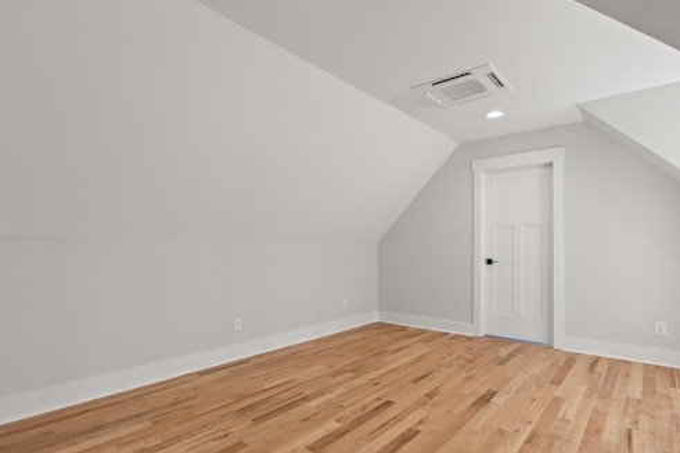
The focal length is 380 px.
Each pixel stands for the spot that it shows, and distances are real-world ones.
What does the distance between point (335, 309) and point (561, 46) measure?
3.54 meters

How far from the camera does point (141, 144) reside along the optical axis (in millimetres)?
2480

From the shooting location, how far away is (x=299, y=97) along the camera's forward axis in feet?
9.62

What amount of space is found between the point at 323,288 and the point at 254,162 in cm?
209

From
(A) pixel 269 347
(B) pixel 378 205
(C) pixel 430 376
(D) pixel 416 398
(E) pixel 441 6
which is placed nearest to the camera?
(E) pixel 441 6

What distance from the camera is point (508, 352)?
12.6ft

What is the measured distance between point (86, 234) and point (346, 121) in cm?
225

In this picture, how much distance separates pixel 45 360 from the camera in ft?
8.06

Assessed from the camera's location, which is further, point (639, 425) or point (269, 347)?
point (269, 347)

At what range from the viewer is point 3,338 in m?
2.31

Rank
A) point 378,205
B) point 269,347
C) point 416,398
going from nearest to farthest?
1. point 416,398
2. point 269,347
3. point 378,205

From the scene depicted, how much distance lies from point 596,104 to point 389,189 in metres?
2.17

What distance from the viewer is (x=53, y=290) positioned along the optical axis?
2543 millimetres

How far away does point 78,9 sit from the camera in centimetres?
182

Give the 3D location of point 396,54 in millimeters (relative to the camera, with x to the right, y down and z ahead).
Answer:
(375, -1135, 2631)

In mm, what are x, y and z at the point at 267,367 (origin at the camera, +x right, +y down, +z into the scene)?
(-653, 1282, 3349)

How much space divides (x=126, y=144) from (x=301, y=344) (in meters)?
2.73

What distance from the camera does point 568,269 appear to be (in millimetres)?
4003

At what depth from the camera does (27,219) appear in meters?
2.40

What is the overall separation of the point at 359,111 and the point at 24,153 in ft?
7.88

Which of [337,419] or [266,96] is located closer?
[337,419]

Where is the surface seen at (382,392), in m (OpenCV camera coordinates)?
(0.32, 1.24, 2.77)

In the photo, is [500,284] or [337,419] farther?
[500,284]
